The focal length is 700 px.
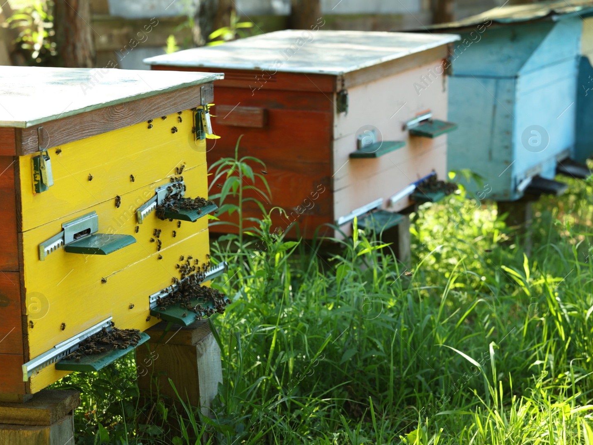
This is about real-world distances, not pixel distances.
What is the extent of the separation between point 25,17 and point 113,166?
4352 mm

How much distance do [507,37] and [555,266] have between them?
5.09ft

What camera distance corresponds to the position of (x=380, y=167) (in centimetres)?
374

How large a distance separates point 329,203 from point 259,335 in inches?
31.3

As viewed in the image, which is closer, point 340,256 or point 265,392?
point 265,392

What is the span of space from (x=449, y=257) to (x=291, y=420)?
2.63m

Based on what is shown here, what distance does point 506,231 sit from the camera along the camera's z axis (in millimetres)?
5409

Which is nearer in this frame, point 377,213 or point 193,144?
point 193,144

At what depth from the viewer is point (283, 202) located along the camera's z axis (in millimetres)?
3458

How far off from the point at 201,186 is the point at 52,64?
12.5 ft

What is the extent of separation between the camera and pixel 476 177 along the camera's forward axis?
184 inches

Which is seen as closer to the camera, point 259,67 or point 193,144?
point 193,144

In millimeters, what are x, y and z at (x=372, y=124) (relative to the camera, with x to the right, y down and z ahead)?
(387, -501, 3600)

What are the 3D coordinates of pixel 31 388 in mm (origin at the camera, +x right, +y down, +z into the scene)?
(-694, 435, 1834)

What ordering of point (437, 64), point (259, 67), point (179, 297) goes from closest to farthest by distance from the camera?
point (179, 297), point (259, 67), point (437, 64)

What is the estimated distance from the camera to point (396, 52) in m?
3.65

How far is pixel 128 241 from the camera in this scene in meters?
1.94

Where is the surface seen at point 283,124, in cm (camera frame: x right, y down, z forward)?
(-6, -47, 337)

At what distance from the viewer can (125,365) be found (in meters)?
2.68

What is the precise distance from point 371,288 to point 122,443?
57.4 inches

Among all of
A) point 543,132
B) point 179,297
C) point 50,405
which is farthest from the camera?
point 543,132

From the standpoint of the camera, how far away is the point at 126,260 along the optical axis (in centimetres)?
216

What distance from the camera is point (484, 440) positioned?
2.43 meters
